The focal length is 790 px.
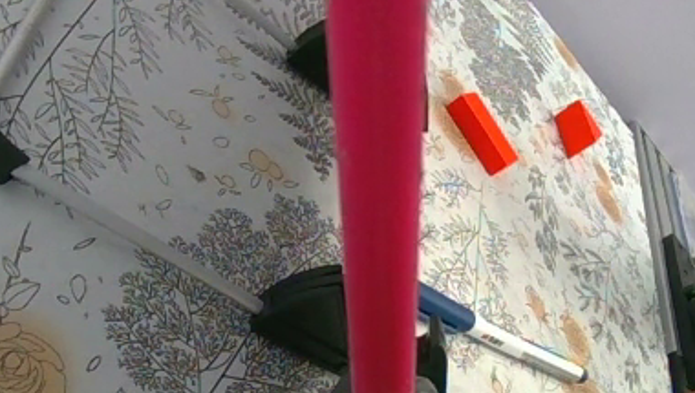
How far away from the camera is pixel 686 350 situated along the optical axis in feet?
1.84

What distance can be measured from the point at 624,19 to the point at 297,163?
0.61 meters

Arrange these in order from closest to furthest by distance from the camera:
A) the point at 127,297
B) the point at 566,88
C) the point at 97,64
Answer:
the point at 127,297 → the point at 97,64 → the point at 566,88

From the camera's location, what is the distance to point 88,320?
0.21m

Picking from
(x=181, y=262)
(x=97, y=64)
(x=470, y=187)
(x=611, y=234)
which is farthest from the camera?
(x=611, y=234)

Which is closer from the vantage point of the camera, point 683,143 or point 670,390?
point 670,390

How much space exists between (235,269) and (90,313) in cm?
6.0

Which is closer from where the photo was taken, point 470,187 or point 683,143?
point 470,187

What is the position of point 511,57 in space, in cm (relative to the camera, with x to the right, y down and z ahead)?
(13.1, -10.9, 63.8)

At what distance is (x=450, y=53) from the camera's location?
53.4cm

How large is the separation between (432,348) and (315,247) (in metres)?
0.06

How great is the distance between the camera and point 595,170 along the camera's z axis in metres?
0.65

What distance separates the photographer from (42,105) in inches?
9.49

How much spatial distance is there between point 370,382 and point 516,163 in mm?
459

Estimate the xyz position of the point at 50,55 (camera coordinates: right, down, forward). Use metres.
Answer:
(-0.091, -0.043, 0.255)

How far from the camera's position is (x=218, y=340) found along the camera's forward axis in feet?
0.78

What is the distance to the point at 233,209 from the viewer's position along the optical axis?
0.28m

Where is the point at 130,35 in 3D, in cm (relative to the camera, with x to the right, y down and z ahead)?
(-7.6, -5.6, 29.0)

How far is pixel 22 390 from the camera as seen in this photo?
185 mm

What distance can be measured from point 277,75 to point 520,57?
0.36 metres

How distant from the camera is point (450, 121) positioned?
1.537ft

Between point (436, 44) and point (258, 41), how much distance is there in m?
0.20

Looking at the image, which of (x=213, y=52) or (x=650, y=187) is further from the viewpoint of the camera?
(x=650, y=187)
